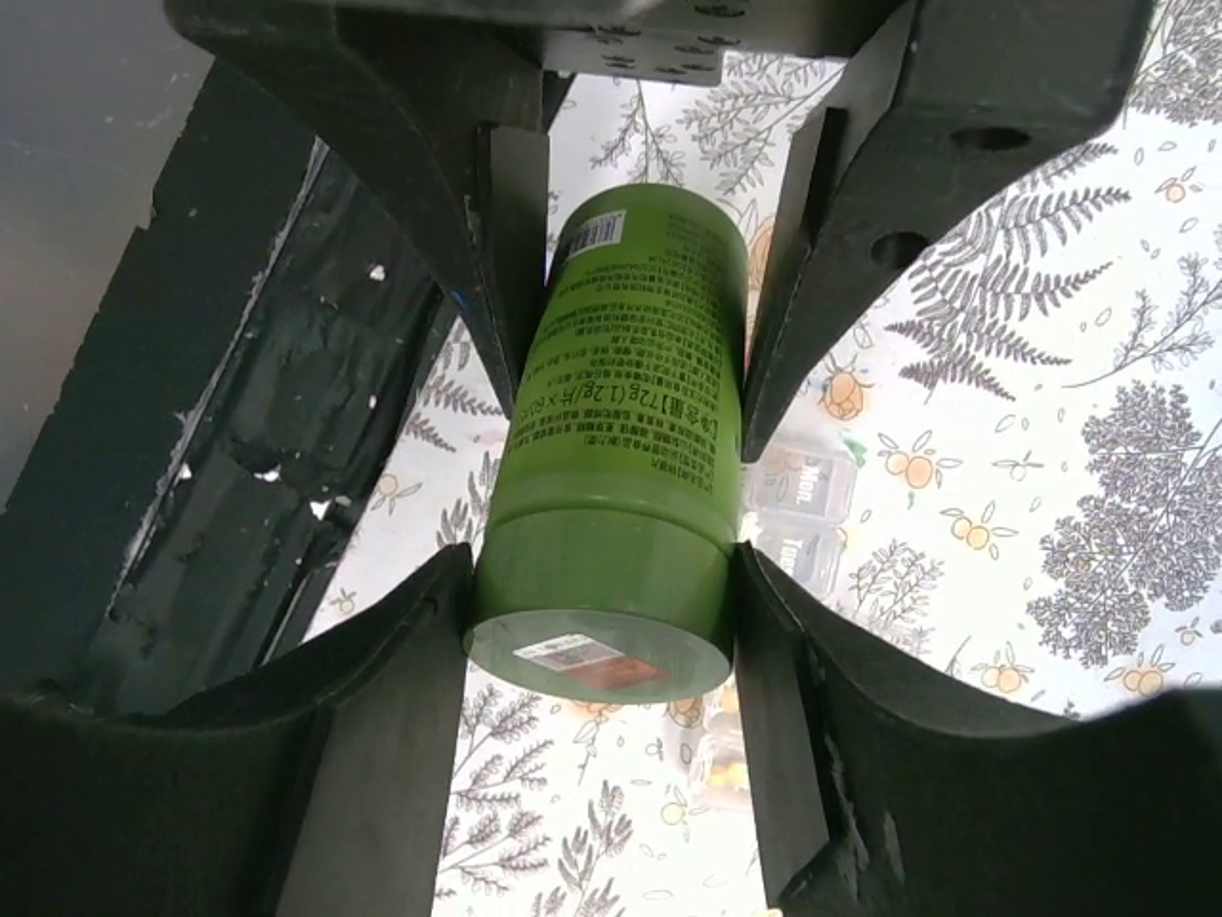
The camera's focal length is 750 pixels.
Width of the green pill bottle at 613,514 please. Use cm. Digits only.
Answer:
4.4
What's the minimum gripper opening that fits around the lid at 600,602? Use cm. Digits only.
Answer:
4.3
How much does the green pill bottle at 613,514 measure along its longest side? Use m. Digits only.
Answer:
0.112
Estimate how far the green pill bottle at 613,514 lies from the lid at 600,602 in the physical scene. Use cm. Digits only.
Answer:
1.5
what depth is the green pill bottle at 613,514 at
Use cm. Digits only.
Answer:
12.5
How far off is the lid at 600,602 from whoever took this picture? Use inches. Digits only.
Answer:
4.7
